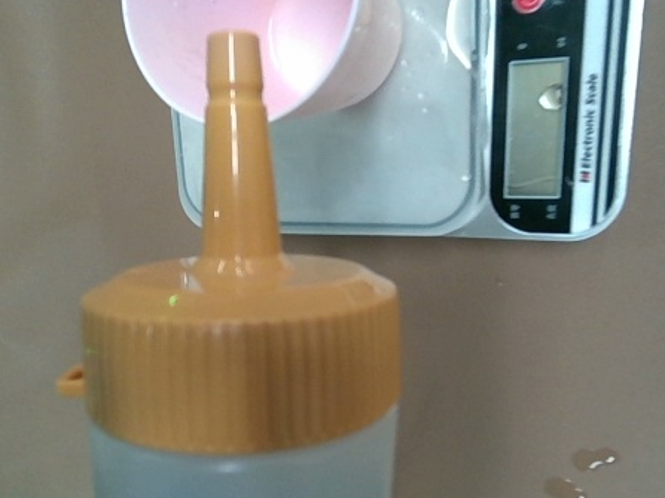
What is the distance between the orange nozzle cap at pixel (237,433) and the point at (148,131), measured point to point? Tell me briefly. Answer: approx 11.4 in
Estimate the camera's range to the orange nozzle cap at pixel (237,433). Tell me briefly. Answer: 3.0 in, roughly.
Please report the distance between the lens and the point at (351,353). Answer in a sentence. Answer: I'd estimate 9.2 in.
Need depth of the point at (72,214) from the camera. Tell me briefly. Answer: 14.5 in, roughly.
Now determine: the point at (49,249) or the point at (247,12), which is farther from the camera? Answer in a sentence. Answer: The point at (49,249) is the farther one.
